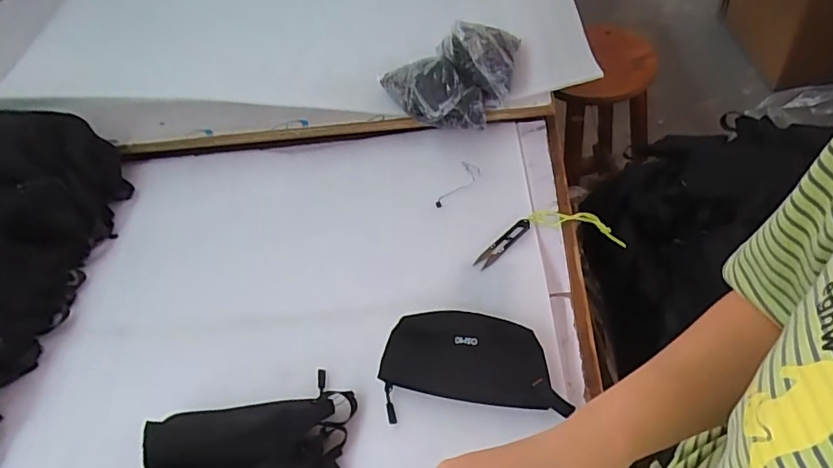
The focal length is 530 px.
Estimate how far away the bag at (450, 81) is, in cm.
82.2
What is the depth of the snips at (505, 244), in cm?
71.6
